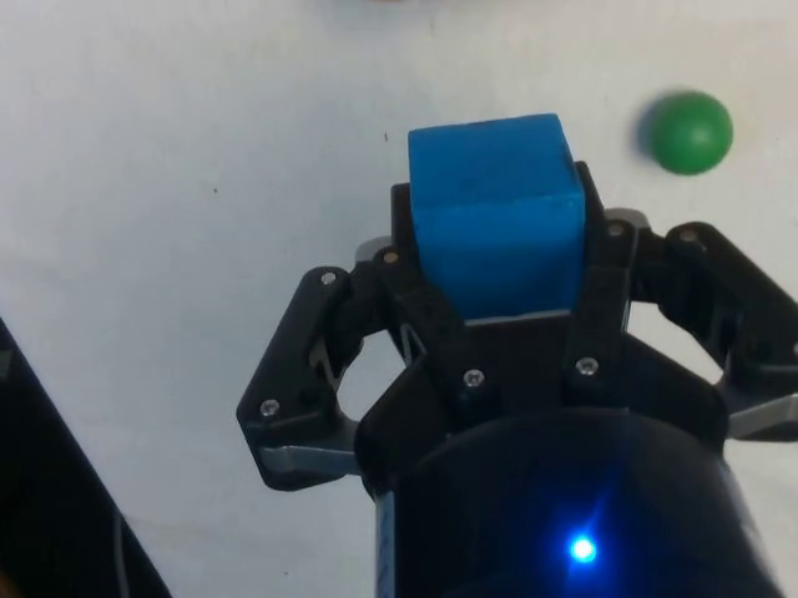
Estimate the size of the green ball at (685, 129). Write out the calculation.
Real size ≈ 5.3 cm
Edges: (649, 104), (723, 157)
Size in pixels = √((723 − 649)² + (157 − 104)²) = 91 px
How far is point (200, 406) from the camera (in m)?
0.587
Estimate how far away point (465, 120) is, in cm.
43.5
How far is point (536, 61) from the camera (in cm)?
41.2
